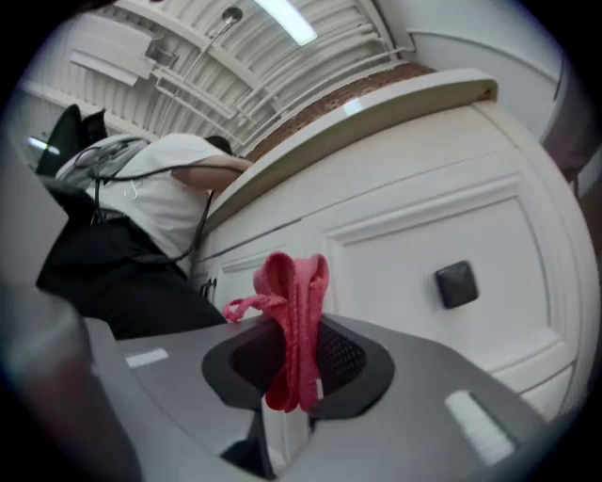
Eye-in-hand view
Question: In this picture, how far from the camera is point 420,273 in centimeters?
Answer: Around 9.6 centimeters.

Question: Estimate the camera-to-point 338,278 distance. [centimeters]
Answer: Around 13.8 centimeters.

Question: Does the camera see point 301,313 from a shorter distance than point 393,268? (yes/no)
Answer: Yes.

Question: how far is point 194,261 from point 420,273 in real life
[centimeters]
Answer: Around 62.0 centimeters.

